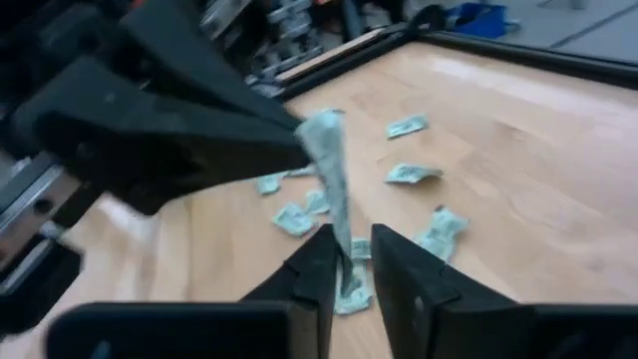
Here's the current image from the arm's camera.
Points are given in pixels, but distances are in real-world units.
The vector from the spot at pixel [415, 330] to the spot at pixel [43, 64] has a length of 5.6 inches.
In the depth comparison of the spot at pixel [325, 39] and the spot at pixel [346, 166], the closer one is the spot at pixel [346, 166].
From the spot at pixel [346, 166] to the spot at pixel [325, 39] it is 87.7 inches.
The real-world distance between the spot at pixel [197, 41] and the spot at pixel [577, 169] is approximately 12.3 inches.
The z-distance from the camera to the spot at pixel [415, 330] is 2.7 inches.
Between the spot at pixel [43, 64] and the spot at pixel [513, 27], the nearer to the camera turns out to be the spot at pixel [43, 64].
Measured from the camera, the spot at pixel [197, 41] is 4.5 inches away.
